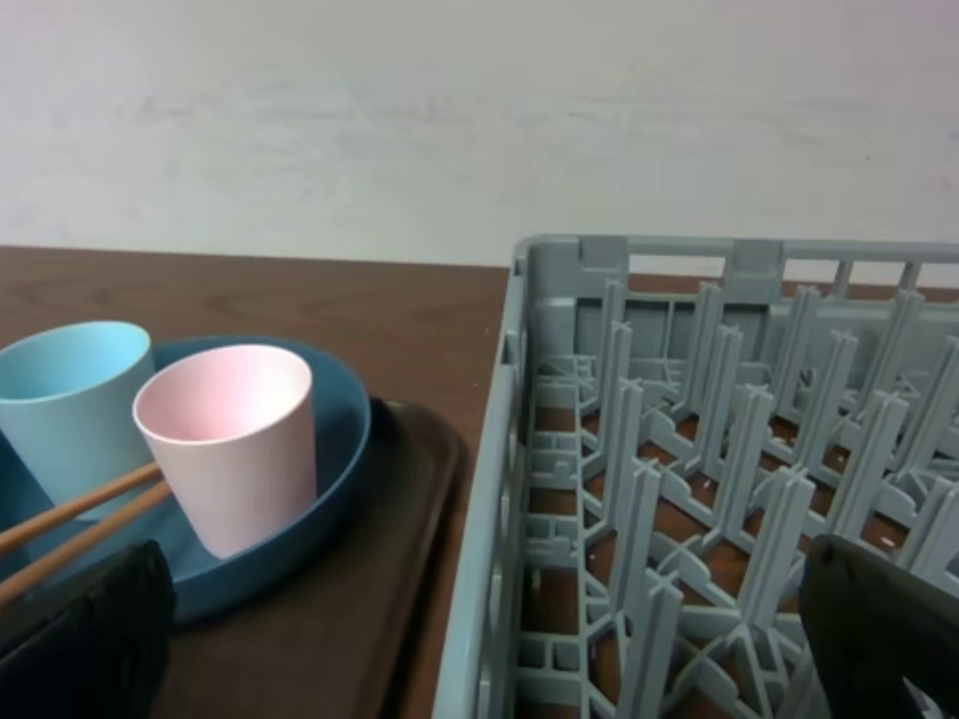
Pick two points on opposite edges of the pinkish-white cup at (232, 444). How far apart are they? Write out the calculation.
Physical span ≈ 6.6 cm
Edges: (166, 477), (311, 405)
Span in pixels = √((311 - 166)² + (477 - 405)²) = 162 px
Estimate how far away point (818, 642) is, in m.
0.092
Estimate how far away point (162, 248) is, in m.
0.665
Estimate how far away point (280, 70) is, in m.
0.554
